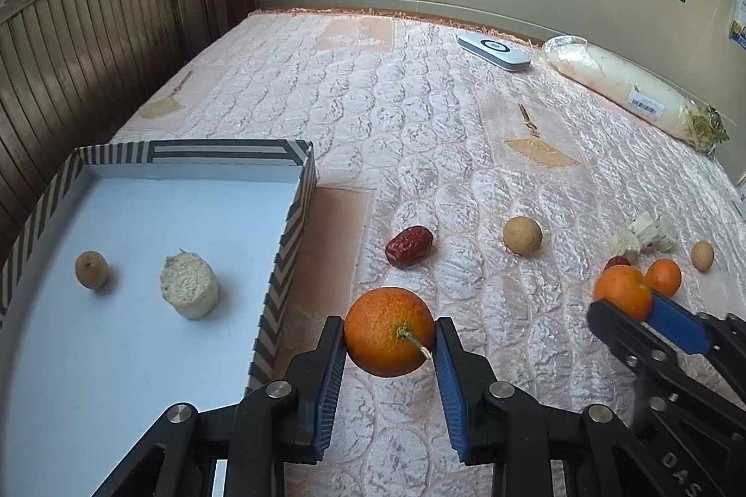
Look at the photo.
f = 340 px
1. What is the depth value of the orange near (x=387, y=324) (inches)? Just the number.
4.1
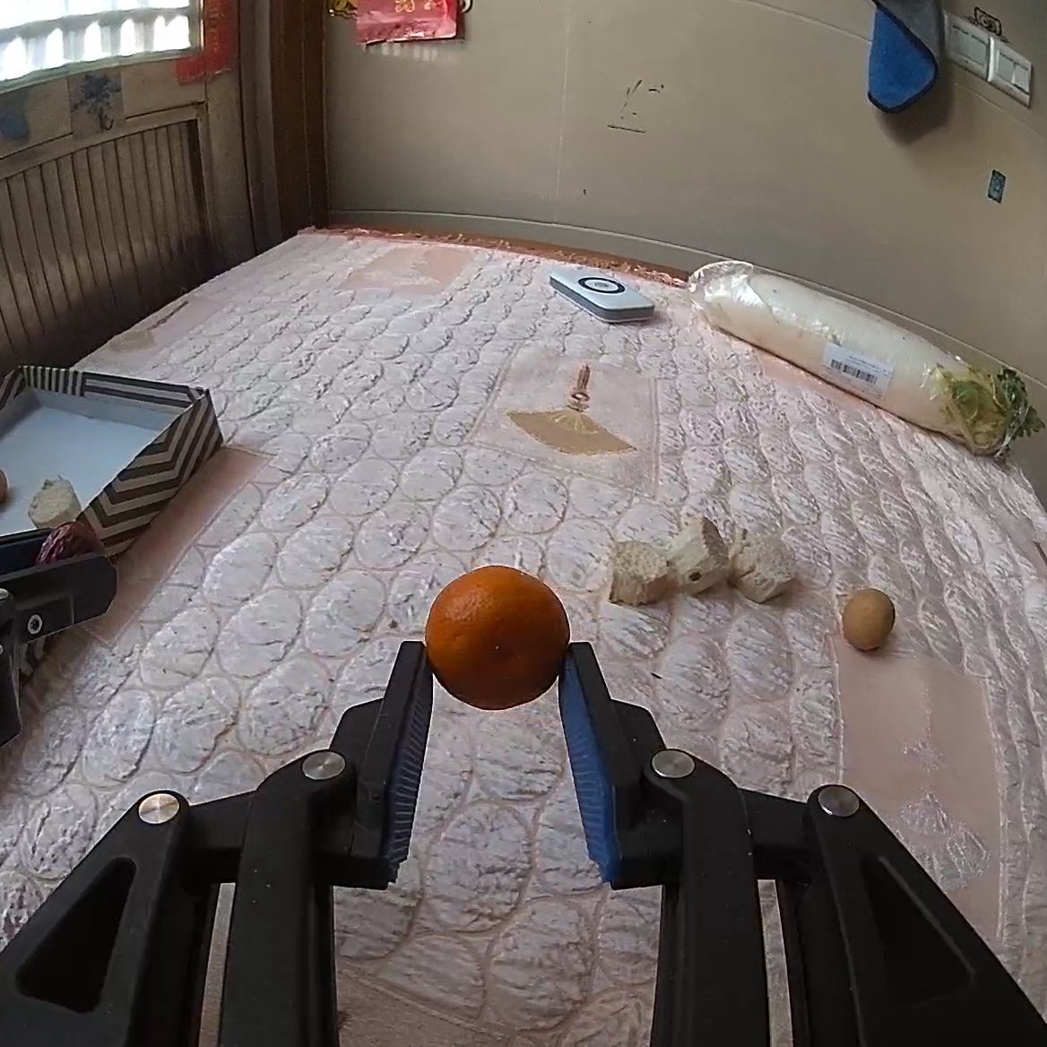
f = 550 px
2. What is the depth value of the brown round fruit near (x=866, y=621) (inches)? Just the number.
7.8
